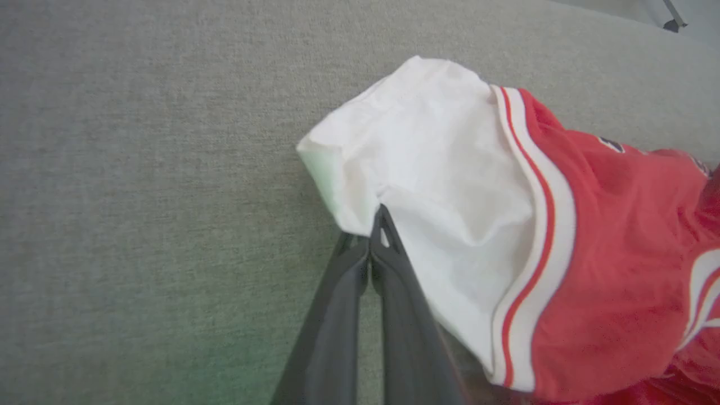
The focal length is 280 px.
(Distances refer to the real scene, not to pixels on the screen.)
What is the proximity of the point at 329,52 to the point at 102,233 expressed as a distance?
0.445 ft

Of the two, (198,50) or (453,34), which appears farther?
(453,34)

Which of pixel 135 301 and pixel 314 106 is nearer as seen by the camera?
pixel 135 301

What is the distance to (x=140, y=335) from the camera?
9.3 cm

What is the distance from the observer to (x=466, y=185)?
15.1cm

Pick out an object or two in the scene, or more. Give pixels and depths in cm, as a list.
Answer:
- white sleeve (444, 169): 15.4 cm

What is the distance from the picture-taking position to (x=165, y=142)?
0.115 meters

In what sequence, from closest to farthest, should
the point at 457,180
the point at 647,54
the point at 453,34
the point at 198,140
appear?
the point at 198,140 < the point at 457,180 < the point at 453,34 < the point at 647,54

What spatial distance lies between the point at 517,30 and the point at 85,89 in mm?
278

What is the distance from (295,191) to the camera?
0.122 m

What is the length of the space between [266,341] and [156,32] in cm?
15.5

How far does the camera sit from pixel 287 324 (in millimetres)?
105

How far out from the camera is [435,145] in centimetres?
15.8

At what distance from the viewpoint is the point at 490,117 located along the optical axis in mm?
169

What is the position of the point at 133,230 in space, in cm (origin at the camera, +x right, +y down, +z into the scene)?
(-8.7, 1.5, 10.2)

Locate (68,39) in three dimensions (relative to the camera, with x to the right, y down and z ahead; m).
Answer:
(-0.137, -0.072, 0.121)

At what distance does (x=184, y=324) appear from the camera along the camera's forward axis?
97 millimetres

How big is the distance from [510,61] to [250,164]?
191 millimetres
